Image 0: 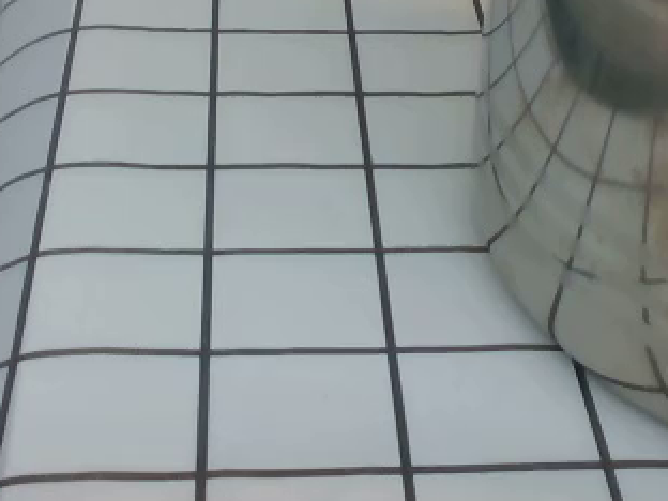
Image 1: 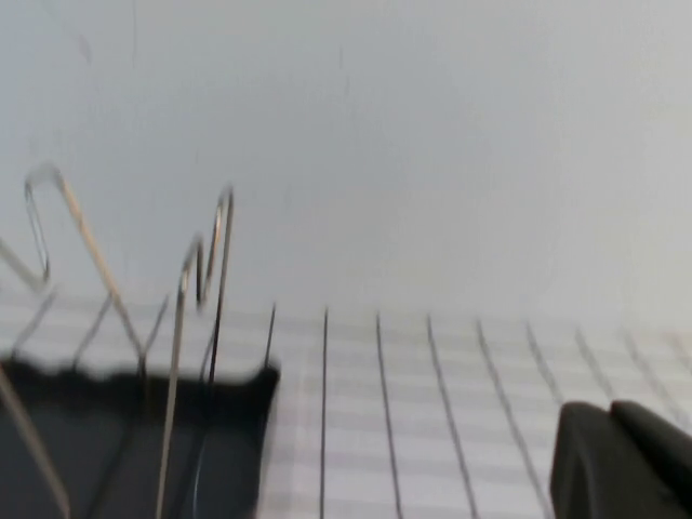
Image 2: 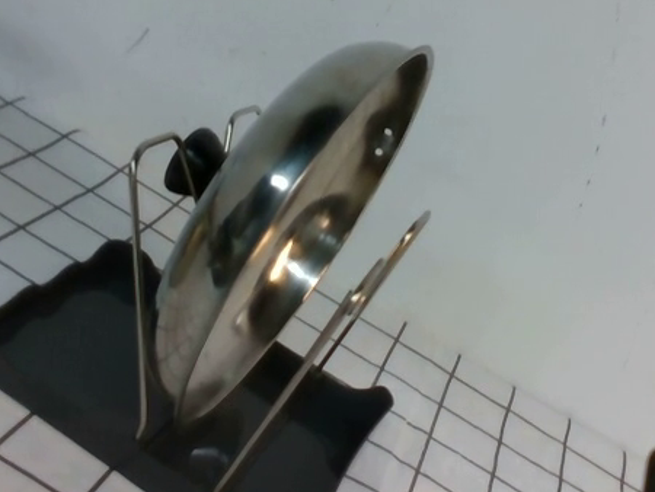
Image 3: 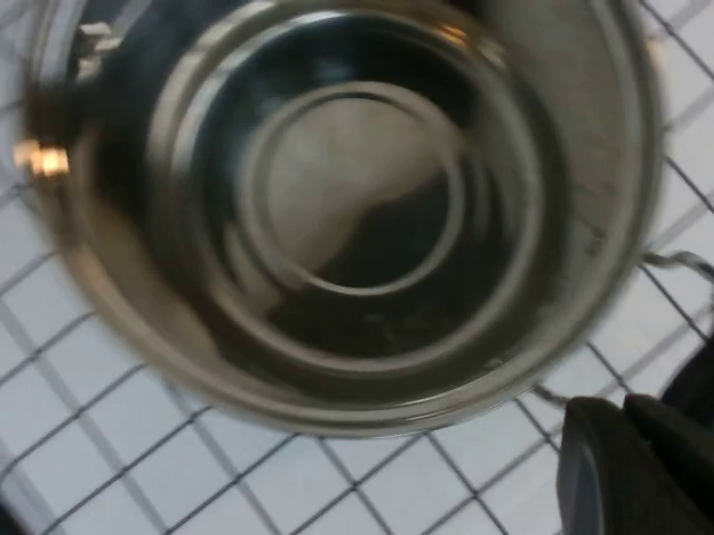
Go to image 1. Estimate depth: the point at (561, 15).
The range from the camera to the point at (561, 15) is 52.0 cm.
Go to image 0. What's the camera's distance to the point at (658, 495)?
The camera is separated from the point at (658, 495) by 30.3 cm.
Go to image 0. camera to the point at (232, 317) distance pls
The distance between the camera and the point at (232, 317) comes out to 34.6 cm.
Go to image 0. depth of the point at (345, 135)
From where the picture was taken, the point at (345, 135) is about 41.2 cm away.
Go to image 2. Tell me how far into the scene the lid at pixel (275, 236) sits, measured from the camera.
The distance between the lens and the lid at pixel (275, 236) is 35.0 cm.
